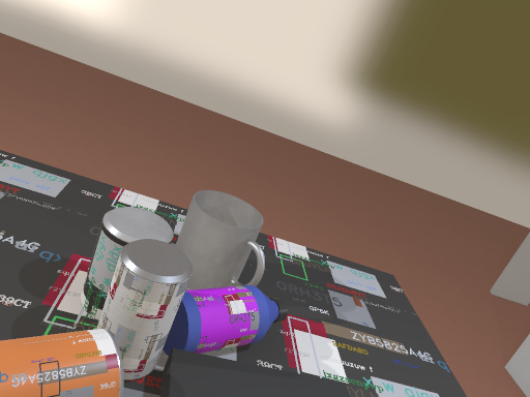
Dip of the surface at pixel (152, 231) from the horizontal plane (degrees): 0
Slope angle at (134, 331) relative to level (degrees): 90
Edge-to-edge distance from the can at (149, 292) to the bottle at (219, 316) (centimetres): 1.0
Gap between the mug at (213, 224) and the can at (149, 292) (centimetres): 11.9
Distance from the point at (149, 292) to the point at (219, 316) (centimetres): 10.9
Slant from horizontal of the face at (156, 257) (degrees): 0
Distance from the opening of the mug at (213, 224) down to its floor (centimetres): 10.0
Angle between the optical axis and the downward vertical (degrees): 70
